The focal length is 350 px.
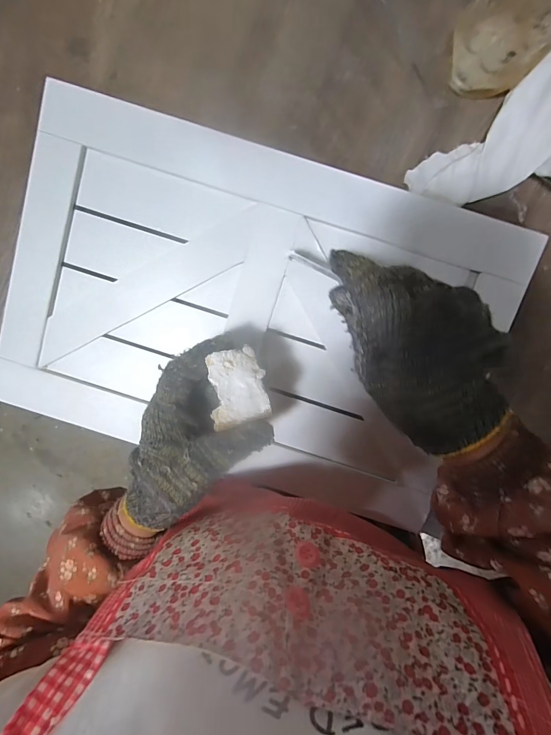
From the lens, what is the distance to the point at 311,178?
289 millimetres

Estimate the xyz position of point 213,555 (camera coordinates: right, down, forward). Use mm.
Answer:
(-41, 120, 218)

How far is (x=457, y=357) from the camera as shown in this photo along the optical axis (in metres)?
0.196

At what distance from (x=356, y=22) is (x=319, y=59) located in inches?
1.52

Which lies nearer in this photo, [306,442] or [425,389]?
[425,389]

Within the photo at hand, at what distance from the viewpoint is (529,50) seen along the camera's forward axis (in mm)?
243

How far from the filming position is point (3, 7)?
0.901 ft

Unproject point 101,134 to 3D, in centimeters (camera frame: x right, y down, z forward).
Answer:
(-14.4, -18.9, 28.1)

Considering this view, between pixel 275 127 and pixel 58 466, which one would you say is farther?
pixel 58 466

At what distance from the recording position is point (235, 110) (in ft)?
0.959

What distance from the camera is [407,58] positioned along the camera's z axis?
0.294 meters

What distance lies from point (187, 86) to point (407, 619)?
16.03 inches

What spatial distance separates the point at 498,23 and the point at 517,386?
26.2 cm

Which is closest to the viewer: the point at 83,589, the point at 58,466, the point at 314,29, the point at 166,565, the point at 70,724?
the point at 70,724

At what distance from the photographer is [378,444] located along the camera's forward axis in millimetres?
326

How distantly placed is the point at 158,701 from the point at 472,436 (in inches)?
8.55

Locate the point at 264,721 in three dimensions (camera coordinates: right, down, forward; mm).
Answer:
(-6, 162, 156)

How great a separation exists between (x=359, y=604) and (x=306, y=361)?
0.181 metres

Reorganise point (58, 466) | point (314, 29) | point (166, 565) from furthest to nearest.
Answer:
point (58, 466) → point (314, 29) → point (166, 565)

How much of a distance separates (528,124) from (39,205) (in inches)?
15.15

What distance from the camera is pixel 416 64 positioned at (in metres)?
0.295

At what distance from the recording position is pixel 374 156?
0.985ft

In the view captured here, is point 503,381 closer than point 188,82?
No
